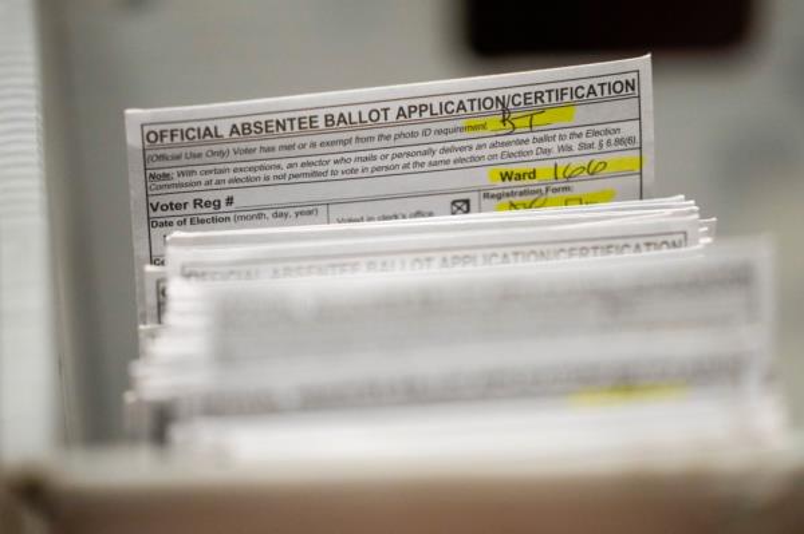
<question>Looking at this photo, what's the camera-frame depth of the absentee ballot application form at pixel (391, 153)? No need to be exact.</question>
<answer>324 mm</answer>
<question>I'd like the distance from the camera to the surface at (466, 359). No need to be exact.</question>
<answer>250 mm</answer>
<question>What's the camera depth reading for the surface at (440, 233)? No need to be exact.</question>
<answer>296 mm</answer>
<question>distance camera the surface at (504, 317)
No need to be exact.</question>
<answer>251 mm</answer>
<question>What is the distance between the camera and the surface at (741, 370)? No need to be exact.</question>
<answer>248 mm</answer>
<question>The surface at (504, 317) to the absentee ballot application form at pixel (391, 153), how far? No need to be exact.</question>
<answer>89 mm</answer>
